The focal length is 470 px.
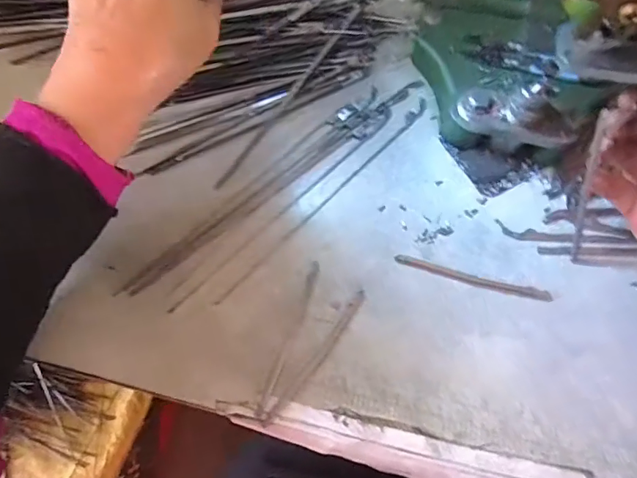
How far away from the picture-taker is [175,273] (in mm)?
299

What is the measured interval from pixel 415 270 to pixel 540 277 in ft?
0.263

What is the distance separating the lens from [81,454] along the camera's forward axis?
0.452m

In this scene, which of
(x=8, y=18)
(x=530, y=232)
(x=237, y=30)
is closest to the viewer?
(x=530, y=232)

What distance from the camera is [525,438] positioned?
26.8 centimetres

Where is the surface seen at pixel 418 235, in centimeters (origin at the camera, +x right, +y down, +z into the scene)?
(6.6, -0.2, 31.0)

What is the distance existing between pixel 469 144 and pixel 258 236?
0.528 feet

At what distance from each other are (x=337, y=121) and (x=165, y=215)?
13.7 centimetres

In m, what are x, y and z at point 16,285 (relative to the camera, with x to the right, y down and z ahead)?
(-0.158, 0.024, 0.245)

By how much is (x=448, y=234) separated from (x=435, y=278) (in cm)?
3.3

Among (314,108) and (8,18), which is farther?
(8,18)

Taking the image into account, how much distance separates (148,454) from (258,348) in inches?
29.11

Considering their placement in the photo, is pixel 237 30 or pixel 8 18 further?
pixel 8 18

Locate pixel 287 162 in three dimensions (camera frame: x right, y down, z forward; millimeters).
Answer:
(-22, -54, 328)

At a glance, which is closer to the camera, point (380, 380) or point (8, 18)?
point (380, 380)

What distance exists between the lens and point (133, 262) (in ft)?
0.981

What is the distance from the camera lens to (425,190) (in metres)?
0.323

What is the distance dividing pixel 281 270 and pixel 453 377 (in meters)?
0.123

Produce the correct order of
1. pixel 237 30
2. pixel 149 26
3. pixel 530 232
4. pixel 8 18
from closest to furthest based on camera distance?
1. pixel 149 26
2. pixel 530 232
3. pixel 237 30
4. pixel 8 18

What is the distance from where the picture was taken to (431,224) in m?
0.313

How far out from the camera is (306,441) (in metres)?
0.263

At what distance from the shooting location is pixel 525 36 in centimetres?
33.2

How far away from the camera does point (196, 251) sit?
306 mm
